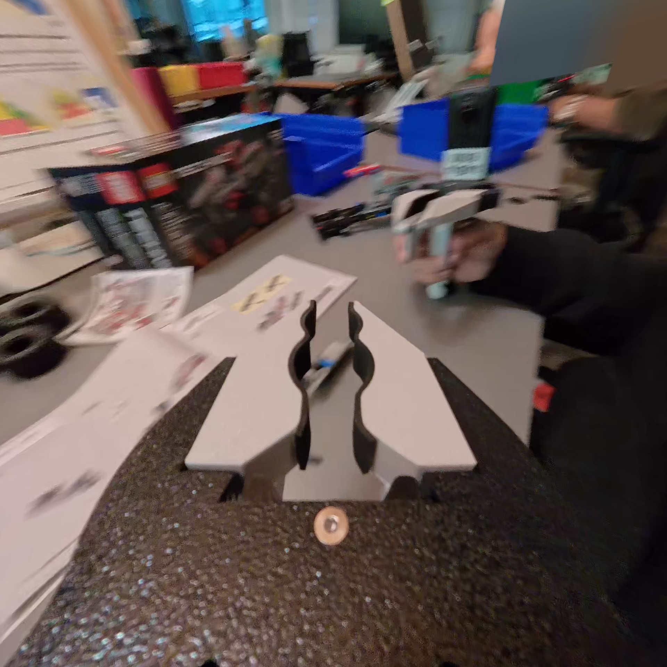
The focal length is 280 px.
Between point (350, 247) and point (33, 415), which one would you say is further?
point (350, 247)

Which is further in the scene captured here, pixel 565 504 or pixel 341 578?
pixel 565 504

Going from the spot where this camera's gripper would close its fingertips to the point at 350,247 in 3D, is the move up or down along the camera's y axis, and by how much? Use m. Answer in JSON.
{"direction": "up", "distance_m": 0.118}

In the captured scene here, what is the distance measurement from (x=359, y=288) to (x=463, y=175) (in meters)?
0.164

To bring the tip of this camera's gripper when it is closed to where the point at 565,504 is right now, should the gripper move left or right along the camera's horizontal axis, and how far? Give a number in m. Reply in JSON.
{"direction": "right", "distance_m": 0.162}

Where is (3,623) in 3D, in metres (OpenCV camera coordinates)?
(-0.181, 0.159, 0.154)

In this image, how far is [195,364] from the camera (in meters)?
0.251

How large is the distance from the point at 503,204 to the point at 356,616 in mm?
648

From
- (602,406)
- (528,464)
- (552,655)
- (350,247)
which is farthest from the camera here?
(350,247)

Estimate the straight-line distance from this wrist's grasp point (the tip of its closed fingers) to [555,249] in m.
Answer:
0.279

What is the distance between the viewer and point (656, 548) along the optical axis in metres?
0.156

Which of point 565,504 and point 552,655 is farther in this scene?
point 565,504

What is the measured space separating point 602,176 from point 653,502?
114.4cm

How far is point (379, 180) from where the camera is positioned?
1.362 ft

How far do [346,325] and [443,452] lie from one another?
24.8cm

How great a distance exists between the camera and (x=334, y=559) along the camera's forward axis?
0.046 m

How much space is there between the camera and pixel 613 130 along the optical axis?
780 millimetres

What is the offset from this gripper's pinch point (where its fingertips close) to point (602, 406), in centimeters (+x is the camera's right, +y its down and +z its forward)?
(22.3, 7.5, 8.0)

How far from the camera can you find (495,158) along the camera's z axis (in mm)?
624

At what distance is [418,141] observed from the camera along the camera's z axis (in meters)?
0.734

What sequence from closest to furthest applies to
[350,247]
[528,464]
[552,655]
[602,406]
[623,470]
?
1. [552,655]
2. [528,464]
3. [623,470]
4. [602,406]
5. [350,247]

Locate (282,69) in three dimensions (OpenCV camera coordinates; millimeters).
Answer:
(-701, -3614, 3828)

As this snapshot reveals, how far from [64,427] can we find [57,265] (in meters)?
0.306

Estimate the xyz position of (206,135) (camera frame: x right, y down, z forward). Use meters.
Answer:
(-0.163, -0.255, 0.361)

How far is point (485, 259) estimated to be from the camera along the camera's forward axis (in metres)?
0.298

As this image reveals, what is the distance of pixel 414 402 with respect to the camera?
0.080 meters

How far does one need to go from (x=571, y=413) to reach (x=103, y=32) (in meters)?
0.708
